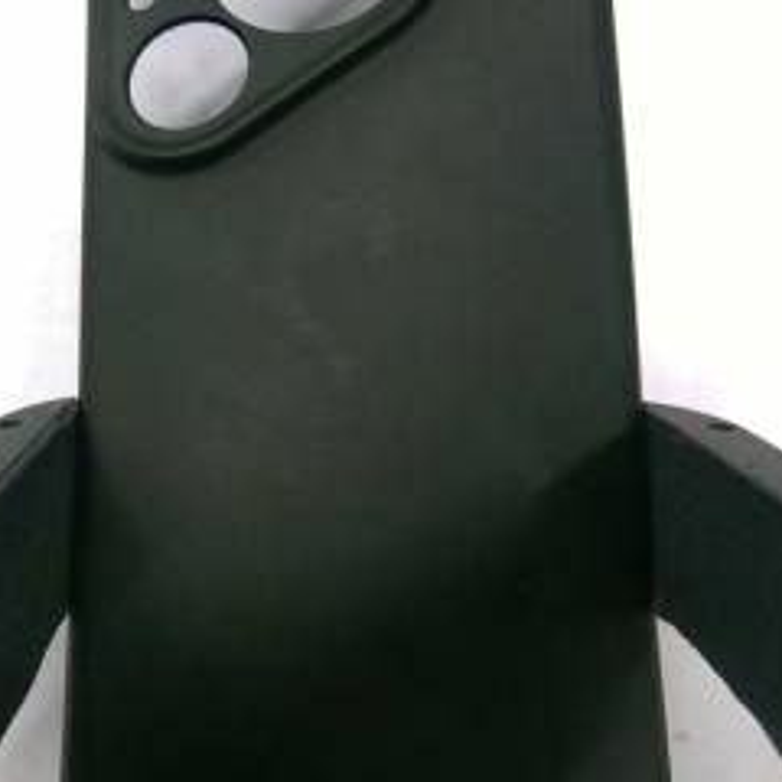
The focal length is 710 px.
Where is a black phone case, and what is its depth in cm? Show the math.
Location: (360, 578)
Endpoints: (83, 391), (637, 391)
Size in pixels = 637 − 83 = 554 px
Actual size ≈ 7.3 cm
Distance from the camera = focal length × actual size ÷ size in pixels = 710 × 7.3 ÷ 554 = 9.4 cm
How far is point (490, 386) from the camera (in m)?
0.092
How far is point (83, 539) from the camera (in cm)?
9.3
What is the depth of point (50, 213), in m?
0.128
